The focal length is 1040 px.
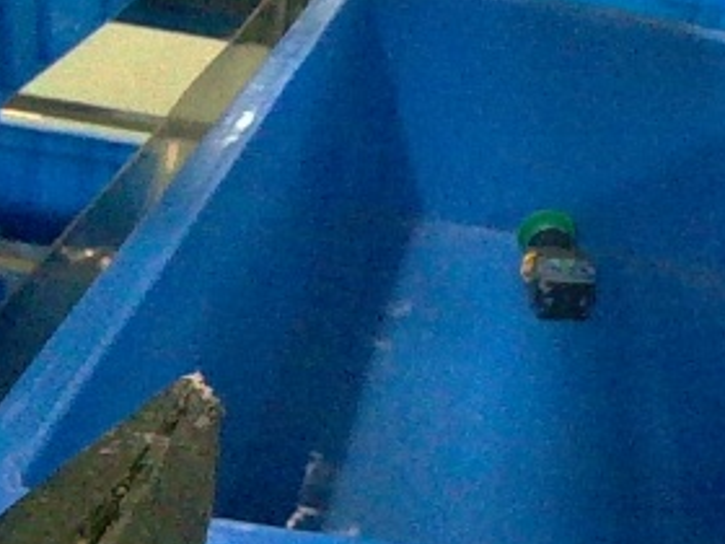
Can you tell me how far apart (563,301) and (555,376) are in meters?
0.058

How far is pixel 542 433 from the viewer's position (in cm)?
56.9

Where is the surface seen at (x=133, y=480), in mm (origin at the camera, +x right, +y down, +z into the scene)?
(-18, 16, 89)

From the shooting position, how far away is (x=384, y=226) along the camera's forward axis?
71.3 centimetres

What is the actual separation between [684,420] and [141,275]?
14.09 inches

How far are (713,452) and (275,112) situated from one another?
0.302 meters

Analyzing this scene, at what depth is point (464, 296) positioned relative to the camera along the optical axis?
662 mm

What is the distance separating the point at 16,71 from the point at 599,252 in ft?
1.481

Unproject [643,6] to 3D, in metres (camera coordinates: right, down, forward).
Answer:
(0.295, -0.282, 1.056)

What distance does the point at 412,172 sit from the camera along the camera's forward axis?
71.3 cm

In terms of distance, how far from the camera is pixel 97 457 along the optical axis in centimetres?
9.3

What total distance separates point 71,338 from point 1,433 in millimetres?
41

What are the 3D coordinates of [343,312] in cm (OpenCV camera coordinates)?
(-1.0, 2.3, 63.9)

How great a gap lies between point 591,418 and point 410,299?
0.139 meters

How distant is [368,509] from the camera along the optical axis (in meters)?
0.520

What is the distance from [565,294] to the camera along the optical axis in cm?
64.0

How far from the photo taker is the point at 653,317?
65.8cm

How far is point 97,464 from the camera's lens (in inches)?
3.59
